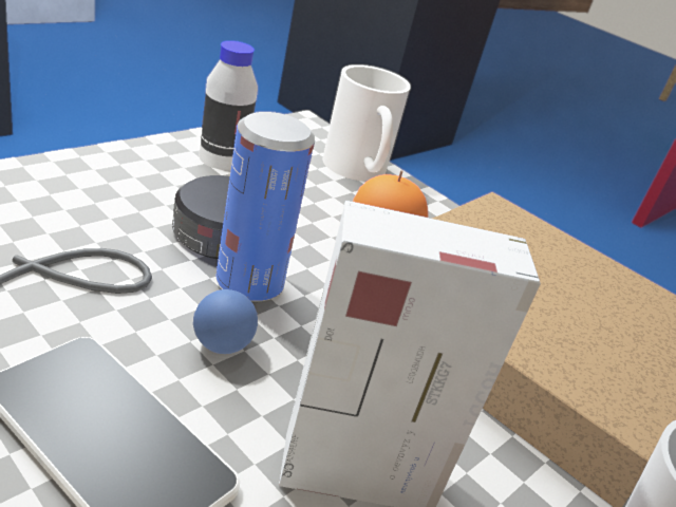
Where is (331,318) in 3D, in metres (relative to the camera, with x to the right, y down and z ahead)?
(-0.003, 0.030, 0.315)

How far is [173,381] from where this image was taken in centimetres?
43.0

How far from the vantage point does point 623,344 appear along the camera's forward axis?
0.488 metres

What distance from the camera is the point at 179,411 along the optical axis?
412 mm

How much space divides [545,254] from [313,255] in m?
0.196

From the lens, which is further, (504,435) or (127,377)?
(504,435)

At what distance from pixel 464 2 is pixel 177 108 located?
0.956m

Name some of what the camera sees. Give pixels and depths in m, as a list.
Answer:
- can [263,204]: 0.460 m
- box [402,355]: 0.325 m
- bottle [227,104]: 0.634 m
- mug [364,121]: 0.680 m

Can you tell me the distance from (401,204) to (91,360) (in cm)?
28.0

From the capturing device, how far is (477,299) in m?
0.305

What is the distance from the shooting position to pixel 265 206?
46.1 cm

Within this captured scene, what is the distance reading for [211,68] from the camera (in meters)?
2.574

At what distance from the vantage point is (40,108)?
2010mm

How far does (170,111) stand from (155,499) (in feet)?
6.468

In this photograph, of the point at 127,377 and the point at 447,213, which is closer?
the point at 127,377

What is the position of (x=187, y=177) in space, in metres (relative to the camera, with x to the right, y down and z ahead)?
(-0.142, -0.071, 0.645)

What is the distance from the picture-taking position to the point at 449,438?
0.355m

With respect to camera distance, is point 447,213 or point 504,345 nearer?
point 504,345
